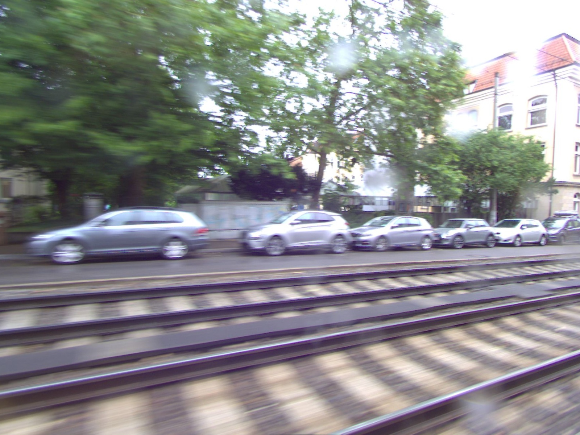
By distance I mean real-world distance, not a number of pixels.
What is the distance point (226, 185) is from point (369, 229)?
9.60 m

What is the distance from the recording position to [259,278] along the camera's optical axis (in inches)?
277

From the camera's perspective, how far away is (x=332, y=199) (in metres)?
24.1

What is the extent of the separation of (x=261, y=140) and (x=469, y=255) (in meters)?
9.07

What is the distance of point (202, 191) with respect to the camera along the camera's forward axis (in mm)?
22594

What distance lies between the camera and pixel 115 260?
32.2ft

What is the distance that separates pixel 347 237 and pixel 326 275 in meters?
5.94

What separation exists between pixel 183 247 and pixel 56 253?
121 inches

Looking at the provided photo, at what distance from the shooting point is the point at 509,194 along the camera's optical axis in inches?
1019

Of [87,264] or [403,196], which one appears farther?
[403,196]

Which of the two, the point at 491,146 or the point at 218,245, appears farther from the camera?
the point at 491,146

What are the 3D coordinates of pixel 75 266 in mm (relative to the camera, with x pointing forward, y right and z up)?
(9164, -5319, -1187)

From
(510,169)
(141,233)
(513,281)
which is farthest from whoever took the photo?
(510,169)

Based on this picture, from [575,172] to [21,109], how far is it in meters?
38.9

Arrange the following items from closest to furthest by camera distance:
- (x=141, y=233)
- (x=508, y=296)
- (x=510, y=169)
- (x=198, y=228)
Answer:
(x=508, y=296), (x=141, y=233), (x=198, y=228), (x=510, y=169)

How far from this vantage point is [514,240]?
1884 centimetres

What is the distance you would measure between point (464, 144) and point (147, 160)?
64.2ft

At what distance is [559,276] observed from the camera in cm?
884

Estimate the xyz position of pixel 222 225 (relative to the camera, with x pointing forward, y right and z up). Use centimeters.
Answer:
(1544, -287, -34)

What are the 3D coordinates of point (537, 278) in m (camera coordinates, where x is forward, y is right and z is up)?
(8.38, 6.03, -1.43)

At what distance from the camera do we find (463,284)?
7289 mm

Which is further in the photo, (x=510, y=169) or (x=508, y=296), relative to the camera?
(x=510, y=169)

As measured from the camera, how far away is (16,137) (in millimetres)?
8587
